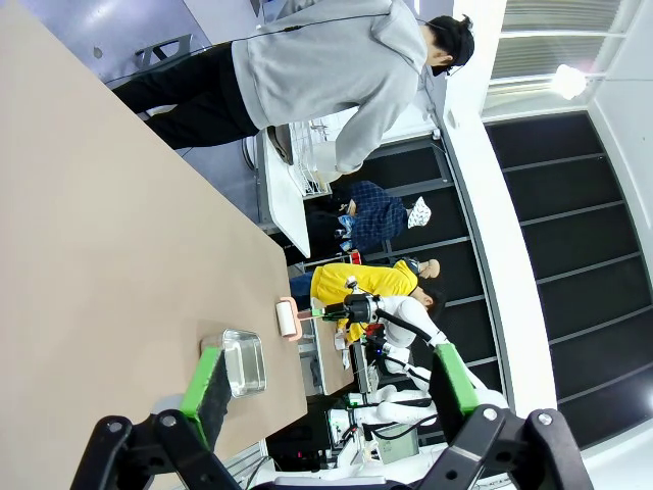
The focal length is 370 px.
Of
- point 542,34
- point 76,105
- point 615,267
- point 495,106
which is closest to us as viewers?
point 76,105

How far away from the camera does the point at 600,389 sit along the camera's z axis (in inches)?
140.82

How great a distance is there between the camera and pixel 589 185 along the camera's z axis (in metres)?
4.32

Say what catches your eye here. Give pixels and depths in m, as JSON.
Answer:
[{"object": "table", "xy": [101, 234], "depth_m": 0.431}]

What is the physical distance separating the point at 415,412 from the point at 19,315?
200.5 centimetres

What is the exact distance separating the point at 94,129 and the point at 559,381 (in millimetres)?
5041

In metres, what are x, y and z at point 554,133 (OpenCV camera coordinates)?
(3.470, -1.779, 4.688)

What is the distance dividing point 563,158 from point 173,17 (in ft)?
17.02

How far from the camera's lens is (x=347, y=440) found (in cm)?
218.3

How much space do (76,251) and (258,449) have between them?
3.082 feet

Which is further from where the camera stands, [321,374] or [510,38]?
[510,38]

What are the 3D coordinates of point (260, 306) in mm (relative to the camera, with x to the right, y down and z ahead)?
(-176, 152, 988)

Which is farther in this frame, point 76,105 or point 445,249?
point 445,249

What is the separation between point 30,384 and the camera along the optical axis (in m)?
0.27

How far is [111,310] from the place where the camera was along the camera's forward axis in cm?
42.3

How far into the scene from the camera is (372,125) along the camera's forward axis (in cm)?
112.7

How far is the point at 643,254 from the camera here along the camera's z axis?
12.401 ft

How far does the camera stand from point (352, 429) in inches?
84.23
